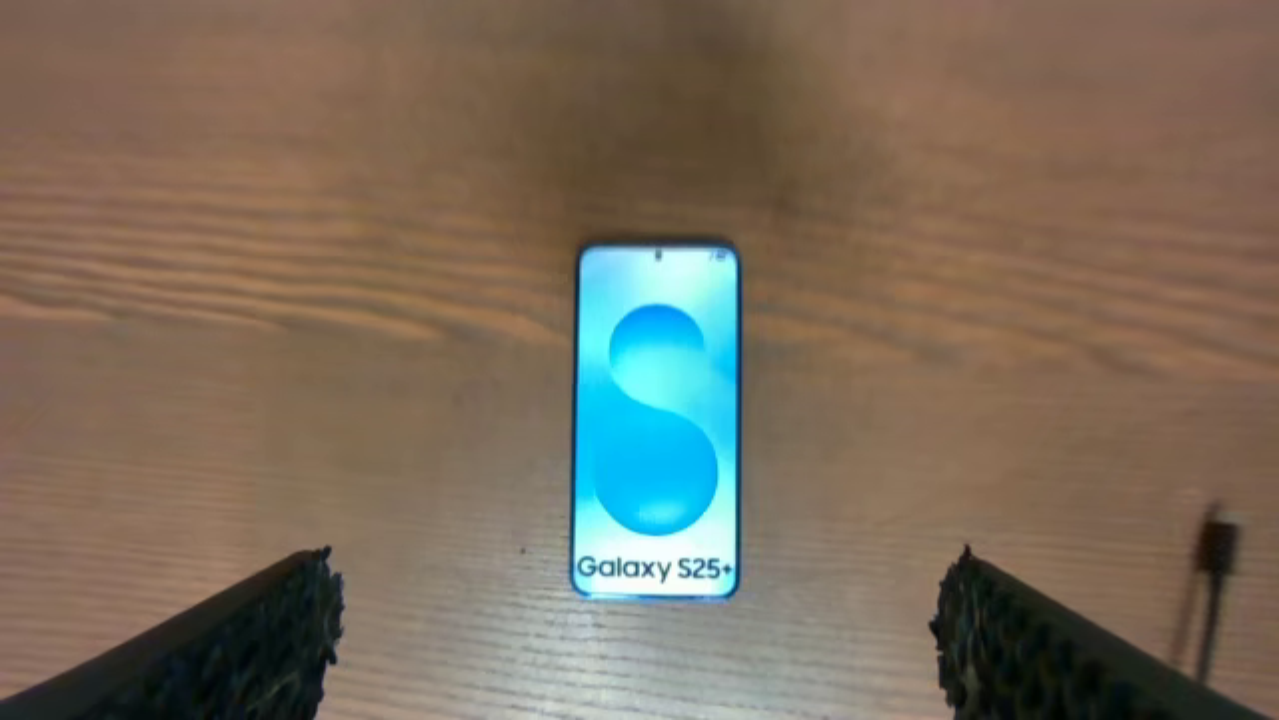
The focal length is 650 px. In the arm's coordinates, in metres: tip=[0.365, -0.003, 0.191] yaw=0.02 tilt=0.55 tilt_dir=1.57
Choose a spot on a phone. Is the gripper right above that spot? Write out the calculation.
Phone: pixel (654, 537)
Going straight down, the gripper lands at: (636, 477)
Gap right in the picture ~ 0.008 m
Gap up in the picture ~ -0.026 m
Picture right, in the arm's axes = (cos(yaw), sin(yaw)) = (cos(0.02), sin(0.02)) = (1.000, 0.020)
Picture up, in the arm's axes = (-sin(yaw), cos(yaw)) = (-0.020, 1.000)
Move = gap right * picture right + gap up * picture up = 0.008 * (1.000, 0.020) + (-0.026) * (-0.020, 1.000) = (0.009, -0.026) m
Target = tip + move = (0.365, -0.003) + (0.009, -0.026) = (0.374, -0.029) m
Length of the move = sqrt(0.009**2 + (-0.026)**2) = 0.028 m
Lined up (within 0.02 m)? 0.028 >= 0.02, so no
